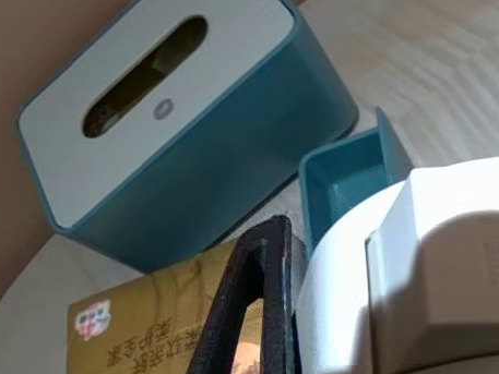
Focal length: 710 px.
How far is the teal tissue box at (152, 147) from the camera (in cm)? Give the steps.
Real size ≈ 16.6 cm
Opposite edges: (62, 233), (298, 11)
Apparent size = √((298 − 62)² + (233 − 11)²) = 324 px
Depth = focal length × real size / apparent size = 710 × 16.6 / 324 = 36.4 cm
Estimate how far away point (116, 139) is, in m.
0.381
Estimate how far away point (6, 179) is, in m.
0.471
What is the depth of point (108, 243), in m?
0.390
